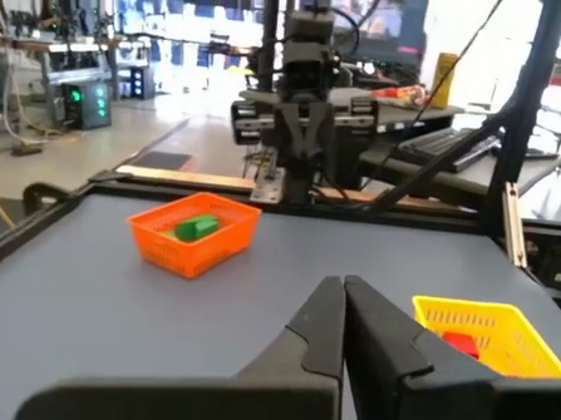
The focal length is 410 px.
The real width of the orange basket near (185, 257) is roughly 17.3 centimeters.
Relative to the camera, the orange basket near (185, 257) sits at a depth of 49.3 centimeters.
